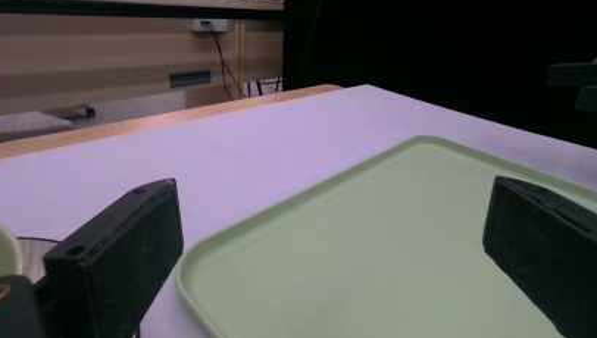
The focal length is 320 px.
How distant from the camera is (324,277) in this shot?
20.6 cm

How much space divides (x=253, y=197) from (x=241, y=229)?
0.05 metres

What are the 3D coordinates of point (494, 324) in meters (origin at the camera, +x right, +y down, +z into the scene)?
(0.116, 0.092, 0.187)

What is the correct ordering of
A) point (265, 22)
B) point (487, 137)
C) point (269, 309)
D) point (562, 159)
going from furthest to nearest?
1. point (265, 22)
2. point (487, 137)
3. point (562, 159)
4. point (269, 309)

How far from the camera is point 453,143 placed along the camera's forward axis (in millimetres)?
416

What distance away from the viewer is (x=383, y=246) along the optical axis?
0.24 metres

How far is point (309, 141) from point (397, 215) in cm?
16.3

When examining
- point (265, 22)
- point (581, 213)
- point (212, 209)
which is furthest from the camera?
point (265, 22)

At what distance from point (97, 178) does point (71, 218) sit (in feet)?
0.19

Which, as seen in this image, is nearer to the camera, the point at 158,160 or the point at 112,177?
the point at 112,177

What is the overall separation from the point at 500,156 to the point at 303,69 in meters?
1.07

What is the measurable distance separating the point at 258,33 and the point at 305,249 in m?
1.51

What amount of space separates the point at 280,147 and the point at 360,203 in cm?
13.2

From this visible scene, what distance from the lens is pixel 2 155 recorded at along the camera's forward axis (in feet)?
1.12

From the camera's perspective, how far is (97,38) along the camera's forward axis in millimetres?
1111

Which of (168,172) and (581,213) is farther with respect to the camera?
(168,172)

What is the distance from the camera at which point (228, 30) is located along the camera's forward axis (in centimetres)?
143.5

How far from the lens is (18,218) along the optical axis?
227 millimetres

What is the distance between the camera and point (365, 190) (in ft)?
1.01

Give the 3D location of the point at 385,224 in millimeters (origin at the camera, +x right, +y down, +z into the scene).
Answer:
(72, 46, 264)

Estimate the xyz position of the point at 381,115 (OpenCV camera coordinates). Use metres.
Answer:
(0.138, -0.090, 0.532)

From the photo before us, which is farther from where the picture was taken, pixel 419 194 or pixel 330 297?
pixel 419 194

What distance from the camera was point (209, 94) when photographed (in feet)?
5.03
